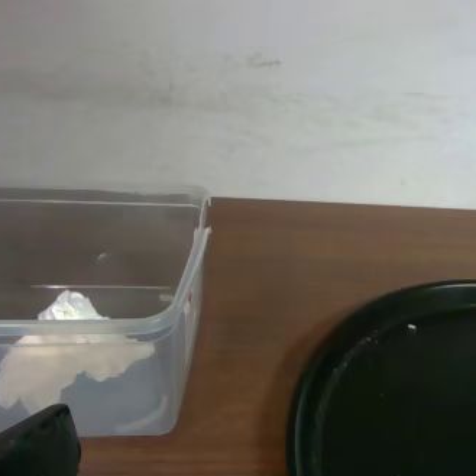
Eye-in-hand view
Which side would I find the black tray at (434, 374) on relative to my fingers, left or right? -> I'd say right.
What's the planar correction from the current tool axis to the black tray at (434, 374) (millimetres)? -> The gripper should go 93 mm to the right and 156 mm down.
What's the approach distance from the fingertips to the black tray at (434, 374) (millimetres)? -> Close to 205 mm.
